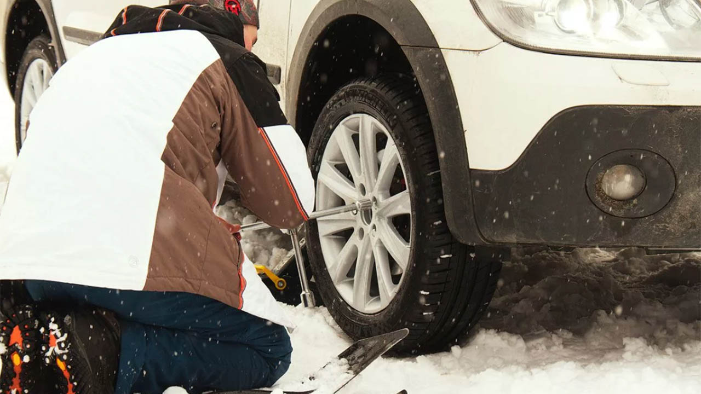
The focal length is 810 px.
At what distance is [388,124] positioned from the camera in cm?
258

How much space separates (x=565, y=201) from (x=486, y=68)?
41 centimetres

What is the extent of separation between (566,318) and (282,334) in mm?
1126

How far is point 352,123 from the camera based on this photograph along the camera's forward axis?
2.87 m

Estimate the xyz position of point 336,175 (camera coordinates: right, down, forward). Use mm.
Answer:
(-51, -78, 2992)

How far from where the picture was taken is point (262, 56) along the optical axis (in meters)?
3.41

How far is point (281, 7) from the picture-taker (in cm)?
316

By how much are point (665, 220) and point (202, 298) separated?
47.6 inches

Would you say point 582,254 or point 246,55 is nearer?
point 246,55

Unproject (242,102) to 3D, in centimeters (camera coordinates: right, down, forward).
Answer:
(-29, -26, 221)

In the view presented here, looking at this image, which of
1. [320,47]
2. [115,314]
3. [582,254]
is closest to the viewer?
[115,314]

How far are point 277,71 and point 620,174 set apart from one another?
1630mm

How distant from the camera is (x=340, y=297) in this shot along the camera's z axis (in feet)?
9.62

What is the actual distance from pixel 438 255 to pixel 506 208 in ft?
1.06

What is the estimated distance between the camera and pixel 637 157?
81.2 inches

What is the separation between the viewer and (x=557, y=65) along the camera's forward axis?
206 centimetres

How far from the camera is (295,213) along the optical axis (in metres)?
2.38

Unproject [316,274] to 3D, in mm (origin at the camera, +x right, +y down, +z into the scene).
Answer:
(-129, 298, 3109)

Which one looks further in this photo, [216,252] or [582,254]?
[582,254]

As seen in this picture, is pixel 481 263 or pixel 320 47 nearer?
pixel 481 263

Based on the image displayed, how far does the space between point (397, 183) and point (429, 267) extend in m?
0.47

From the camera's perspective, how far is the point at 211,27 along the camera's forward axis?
7.42ft

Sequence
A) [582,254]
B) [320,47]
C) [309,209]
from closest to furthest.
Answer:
[309,209] < [320,47] < [582,254]
